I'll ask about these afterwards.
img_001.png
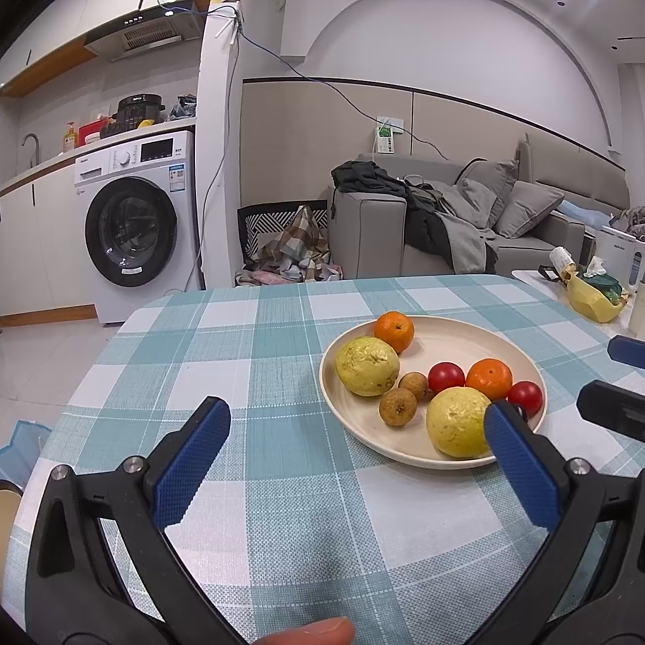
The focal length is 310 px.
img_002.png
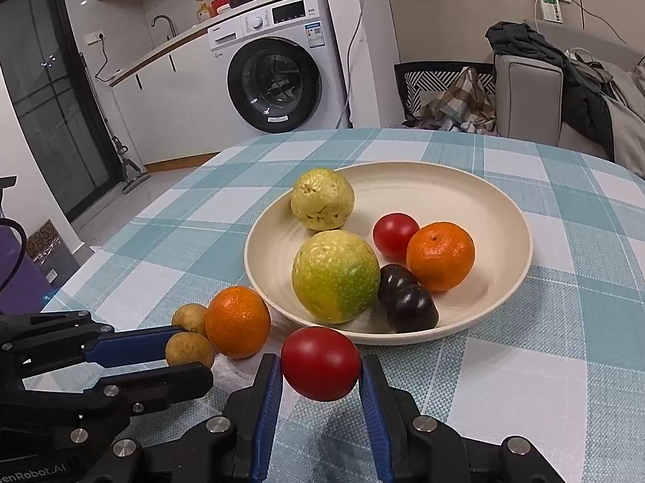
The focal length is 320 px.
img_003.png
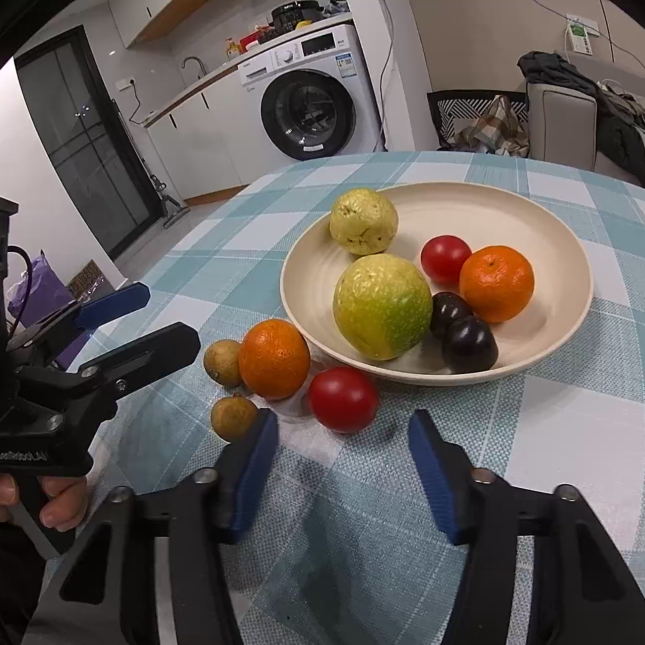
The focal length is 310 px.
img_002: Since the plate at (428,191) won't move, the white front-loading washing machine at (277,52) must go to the right in the image to meet it.
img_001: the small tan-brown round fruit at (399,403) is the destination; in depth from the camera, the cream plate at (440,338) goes closer
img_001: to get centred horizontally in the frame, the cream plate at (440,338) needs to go left.
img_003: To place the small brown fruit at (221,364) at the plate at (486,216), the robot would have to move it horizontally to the right in the image.
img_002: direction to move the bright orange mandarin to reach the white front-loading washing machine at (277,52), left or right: left
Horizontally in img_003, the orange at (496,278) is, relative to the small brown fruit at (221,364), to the right.
